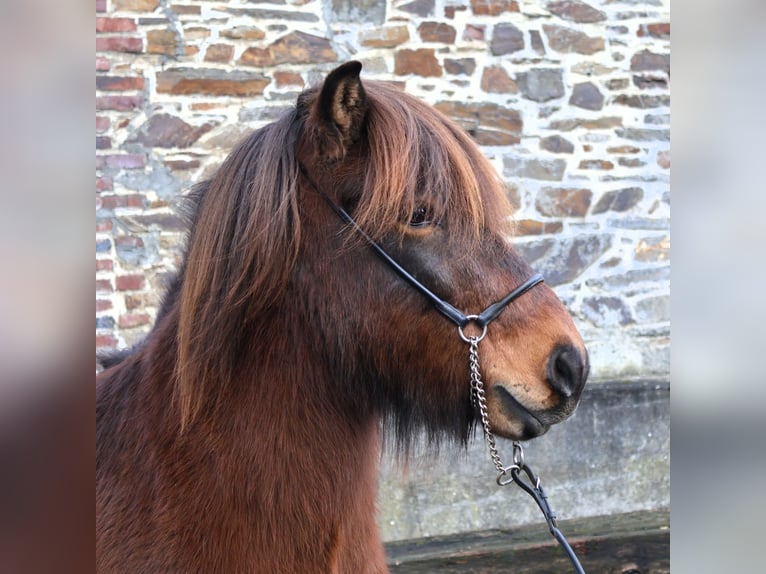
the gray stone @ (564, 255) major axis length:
21 cm
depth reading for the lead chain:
141 cm
